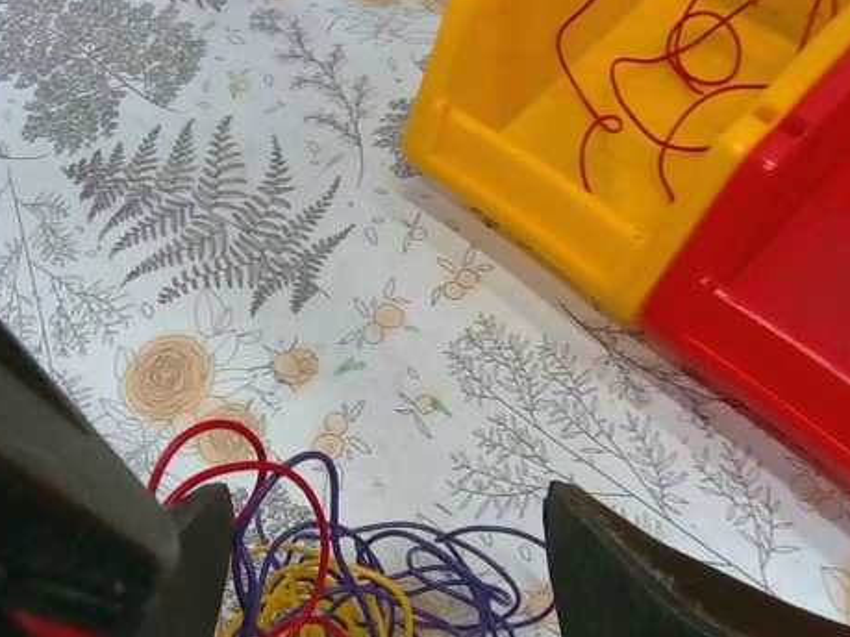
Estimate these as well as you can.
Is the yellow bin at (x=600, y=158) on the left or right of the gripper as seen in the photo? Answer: Right.
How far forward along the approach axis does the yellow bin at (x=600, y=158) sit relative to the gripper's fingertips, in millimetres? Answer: 202 mm.
